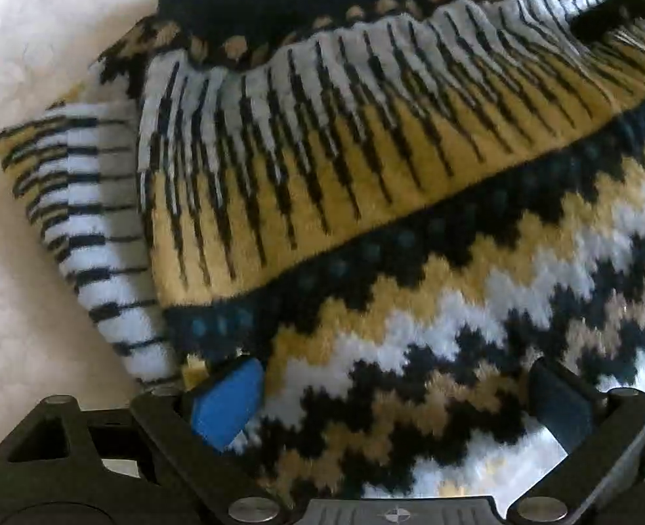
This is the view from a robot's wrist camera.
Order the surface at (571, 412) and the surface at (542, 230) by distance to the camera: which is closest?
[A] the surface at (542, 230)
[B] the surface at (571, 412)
[B]

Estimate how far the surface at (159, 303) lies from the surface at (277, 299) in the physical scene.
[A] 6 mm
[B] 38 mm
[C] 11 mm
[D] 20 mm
[B]

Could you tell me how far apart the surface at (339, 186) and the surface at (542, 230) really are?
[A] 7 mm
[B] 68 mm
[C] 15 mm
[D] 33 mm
[B]

